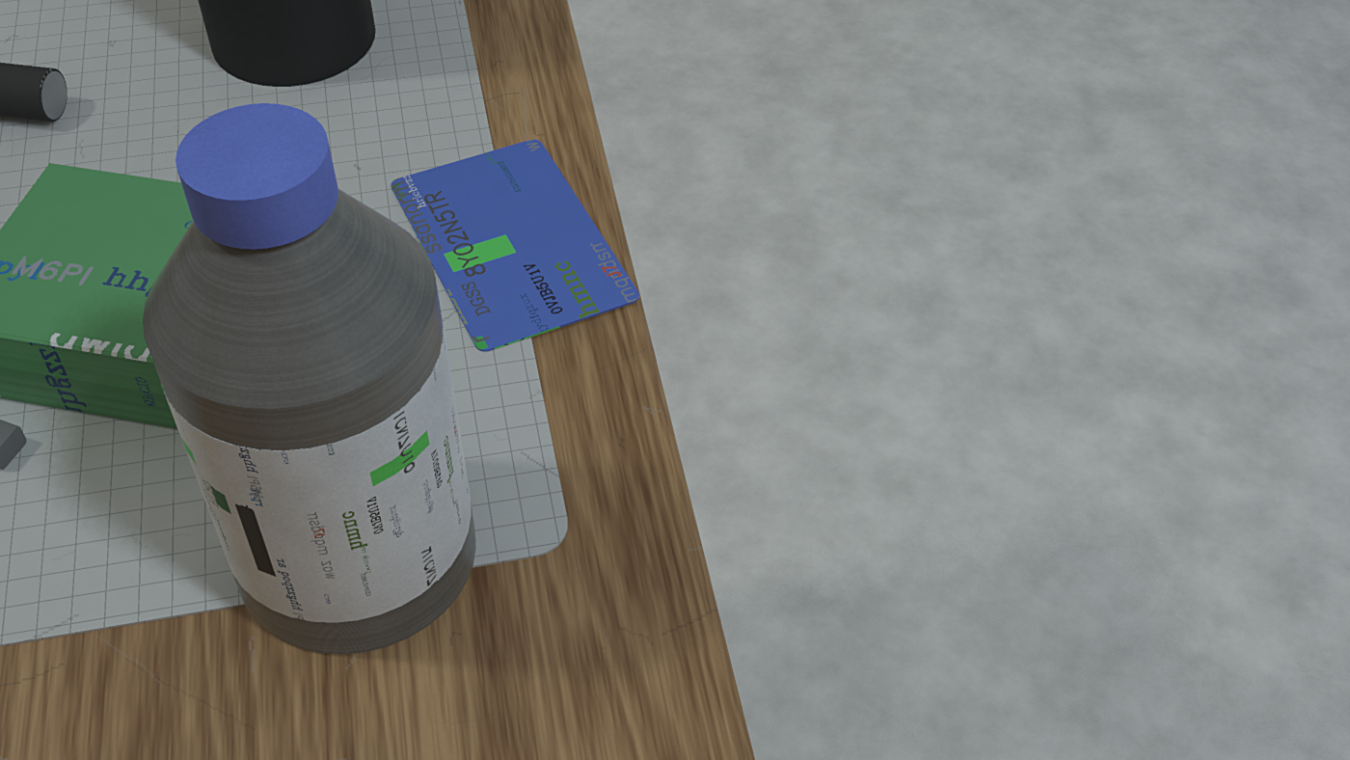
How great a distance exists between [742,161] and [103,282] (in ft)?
3.942

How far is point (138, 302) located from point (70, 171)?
0.215 feet

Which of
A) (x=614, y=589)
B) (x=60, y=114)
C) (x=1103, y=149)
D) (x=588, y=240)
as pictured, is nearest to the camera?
(x=614, y=589)

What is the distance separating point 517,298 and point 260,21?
0.472 feet

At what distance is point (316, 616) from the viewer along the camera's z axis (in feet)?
1.220

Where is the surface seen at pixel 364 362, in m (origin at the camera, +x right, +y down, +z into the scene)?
(-0.065, -0.004, 0.317)

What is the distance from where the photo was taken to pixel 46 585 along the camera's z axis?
39.8 cm

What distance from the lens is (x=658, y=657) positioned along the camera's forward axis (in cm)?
38.6

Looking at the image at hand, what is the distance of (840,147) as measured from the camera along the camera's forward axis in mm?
1609

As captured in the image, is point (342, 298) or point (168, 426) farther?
point (168, 426)

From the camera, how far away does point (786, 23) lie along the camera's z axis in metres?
1.755

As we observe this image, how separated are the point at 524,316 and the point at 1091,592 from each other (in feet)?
2.906

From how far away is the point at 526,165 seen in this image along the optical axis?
510 mm

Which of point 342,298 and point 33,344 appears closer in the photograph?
point 342,298

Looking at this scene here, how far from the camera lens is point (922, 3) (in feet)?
5.854

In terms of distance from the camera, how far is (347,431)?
12.75 inches

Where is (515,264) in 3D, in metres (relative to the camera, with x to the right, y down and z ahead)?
(-0.051, -0.037, 0.478)
